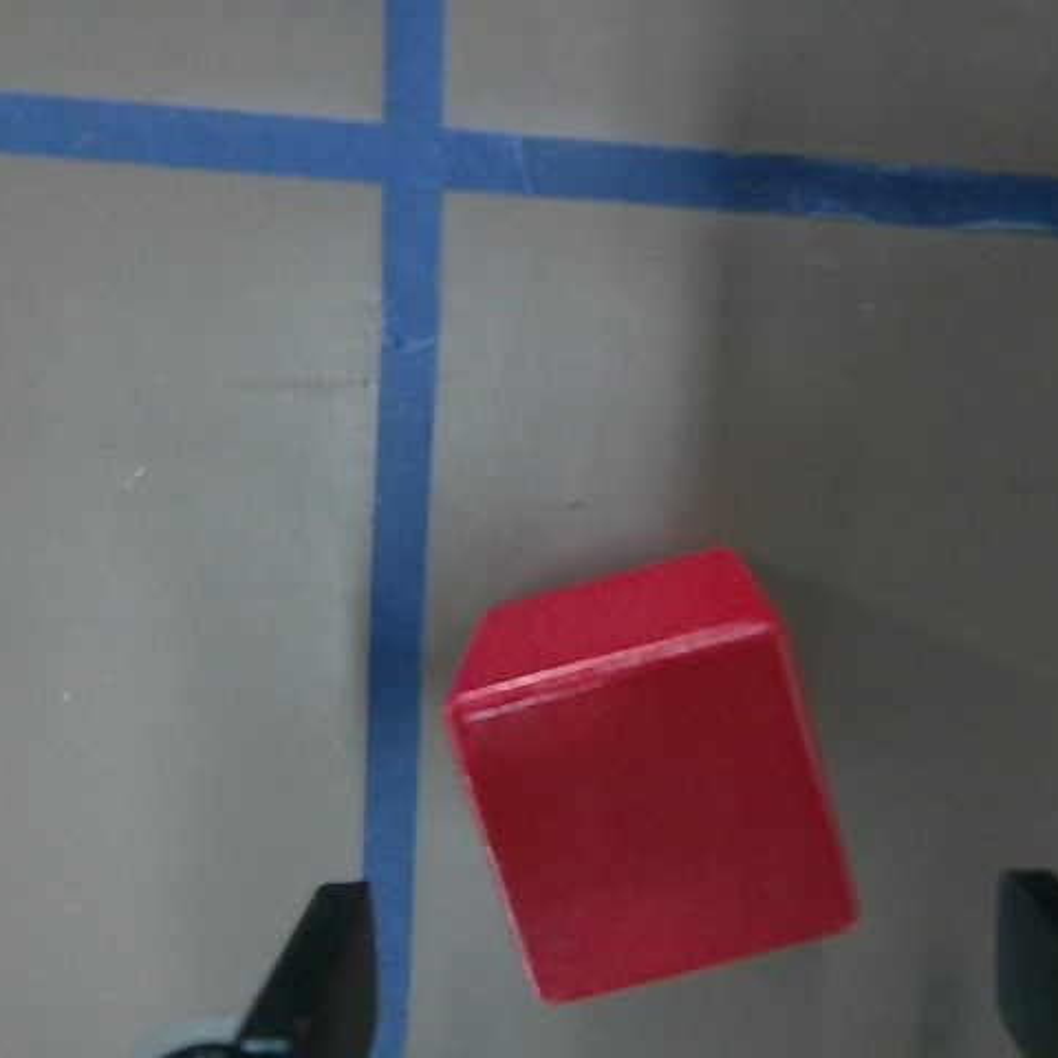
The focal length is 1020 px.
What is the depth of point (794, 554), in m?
0.186
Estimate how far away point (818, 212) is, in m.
0.174
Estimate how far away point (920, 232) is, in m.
0.175
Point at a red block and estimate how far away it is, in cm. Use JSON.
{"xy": [629, 721], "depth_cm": 14.0}
